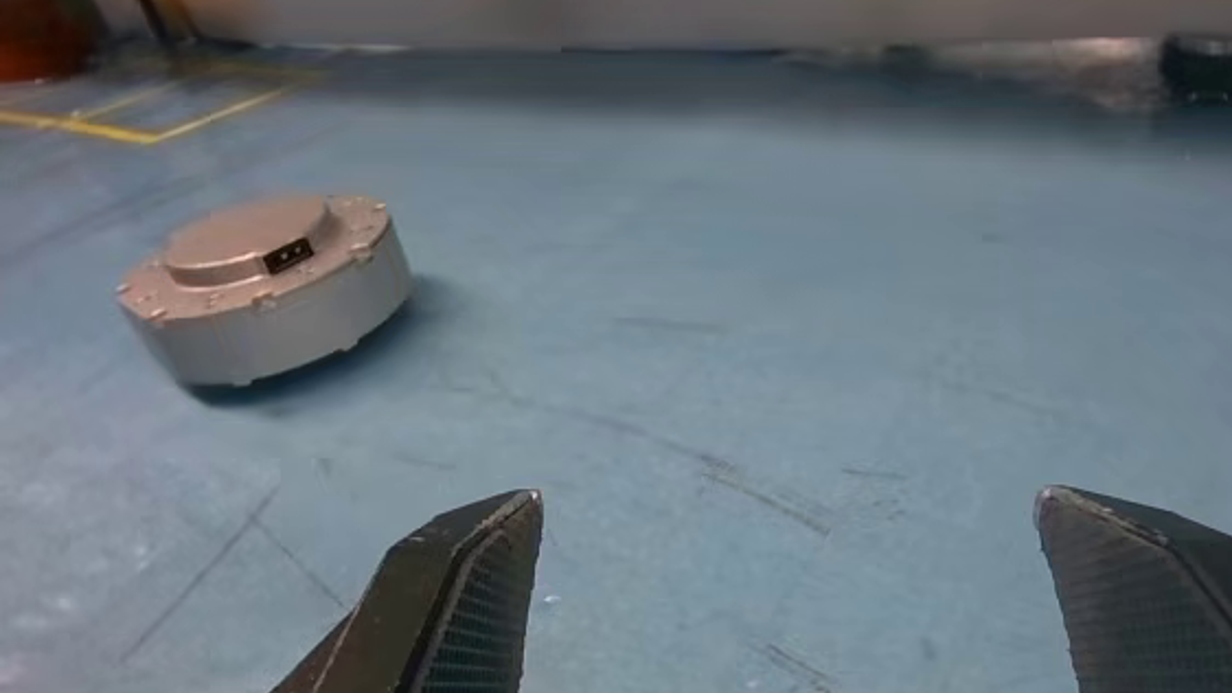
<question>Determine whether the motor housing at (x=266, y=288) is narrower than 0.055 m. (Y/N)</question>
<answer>N</answer>
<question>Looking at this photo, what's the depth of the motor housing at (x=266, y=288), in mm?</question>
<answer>275</answer>
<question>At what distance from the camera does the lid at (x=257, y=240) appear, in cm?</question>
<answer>28.6</answer>
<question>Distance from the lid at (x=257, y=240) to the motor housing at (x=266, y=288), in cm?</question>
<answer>2.2</answer>
